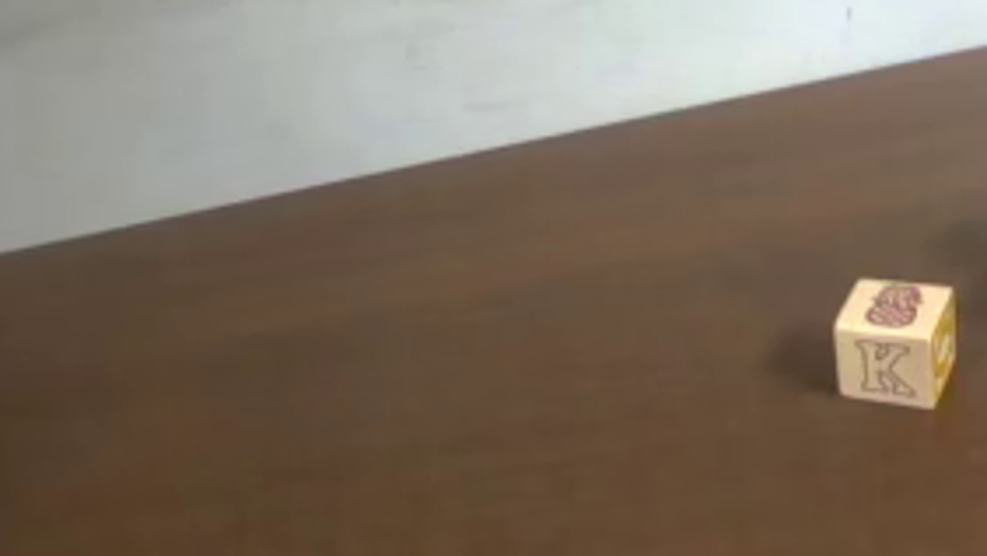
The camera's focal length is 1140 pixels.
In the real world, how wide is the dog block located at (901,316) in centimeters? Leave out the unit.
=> 3.6
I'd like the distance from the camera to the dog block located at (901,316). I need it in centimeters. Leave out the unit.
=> 35.9
